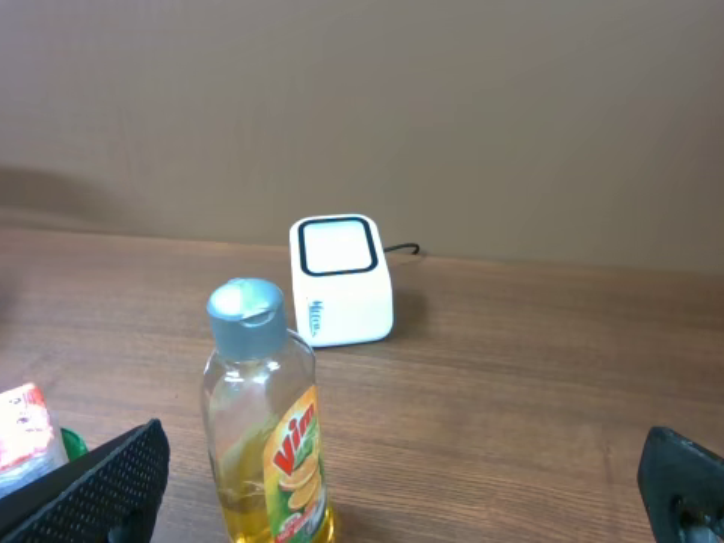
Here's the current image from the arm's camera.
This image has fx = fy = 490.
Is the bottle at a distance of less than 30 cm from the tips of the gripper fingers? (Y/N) Y
